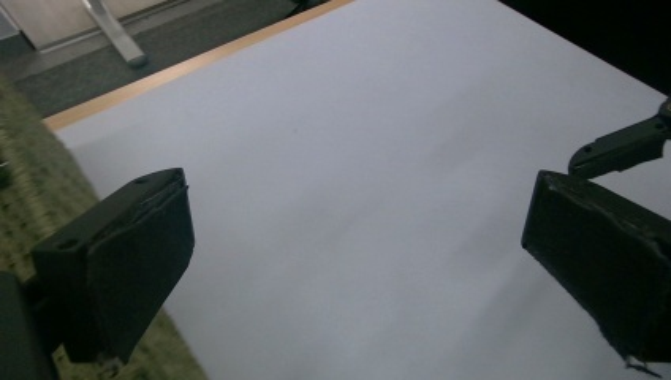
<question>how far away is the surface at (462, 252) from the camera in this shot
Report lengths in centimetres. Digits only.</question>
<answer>26.8</answer>
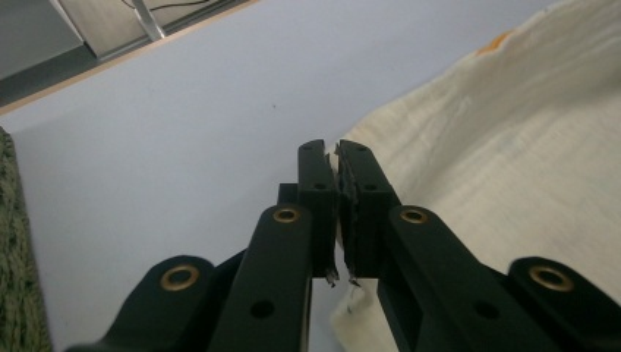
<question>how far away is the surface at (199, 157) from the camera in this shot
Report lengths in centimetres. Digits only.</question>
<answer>20.8</answer>
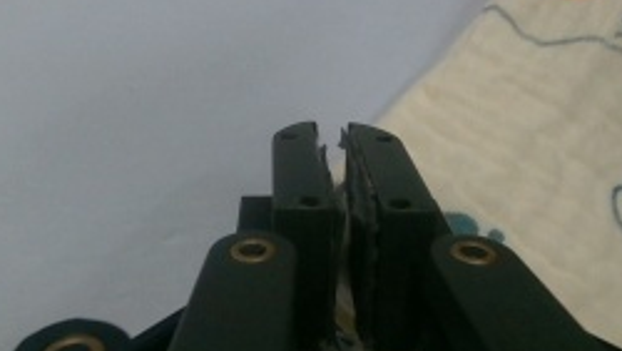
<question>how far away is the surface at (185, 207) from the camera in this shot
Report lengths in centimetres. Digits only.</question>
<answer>11.8</answer>
